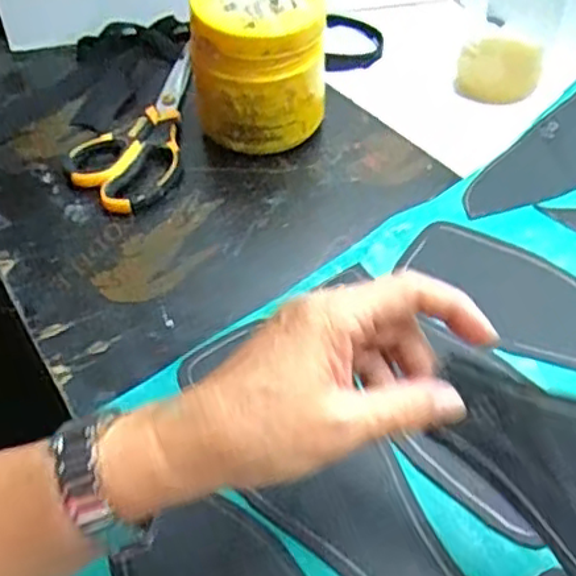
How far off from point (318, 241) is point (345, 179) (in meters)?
0.068

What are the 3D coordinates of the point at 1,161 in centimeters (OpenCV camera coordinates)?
(-22.2, -9.8, 59.8)

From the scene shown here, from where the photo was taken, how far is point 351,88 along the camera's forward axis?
62.4 centimetres

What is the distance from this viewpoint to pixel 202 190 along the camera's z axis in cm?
55.0

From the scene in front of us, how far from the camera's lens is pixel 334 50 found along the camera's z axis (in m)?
0.626

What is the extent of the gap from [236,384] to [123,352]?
18.0 cm

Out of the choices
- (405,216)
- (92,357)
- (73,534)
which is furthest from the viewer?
(405,216)

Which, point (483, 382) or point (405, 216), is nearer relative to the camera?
point (483, 382)

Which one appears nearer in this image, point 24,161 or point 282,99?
point 282,99

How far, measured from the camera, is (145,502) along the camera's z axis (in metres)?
0.303

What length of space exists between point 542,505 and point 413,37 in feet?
1.390

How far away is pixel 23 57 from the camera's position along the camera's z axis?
0.718 metres

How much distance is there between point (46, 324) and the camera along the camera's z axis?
48.0 centimetres

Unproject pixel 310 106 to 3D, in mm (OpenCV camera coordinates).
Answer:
(16, -127, 531)

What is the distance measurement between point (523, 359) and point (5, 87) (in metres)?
0.499

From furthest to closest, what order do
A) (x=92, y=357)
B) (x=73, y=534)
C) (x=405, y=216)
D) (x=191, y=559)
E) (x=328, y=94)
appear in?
(x=328, y=94) → (x=405, y=216) → (x=92, y=357) → (x=191, y=559) → (x=73, y=534)

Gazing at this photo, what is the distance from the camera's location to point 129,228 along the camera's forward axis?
1.748 ft

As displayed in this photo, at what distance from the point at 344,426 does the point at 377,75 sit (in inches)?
15.77

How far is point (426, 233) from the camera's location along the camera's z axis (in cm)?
49.3

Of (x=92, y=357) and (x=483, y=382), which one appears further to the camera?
(x=92, y=357)

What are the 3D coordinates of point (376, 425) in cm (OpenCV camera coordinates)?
(3.6, 5.6, 30.7)

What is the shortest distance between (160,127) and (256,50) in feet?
0.396

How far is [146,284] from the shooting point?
0.498m
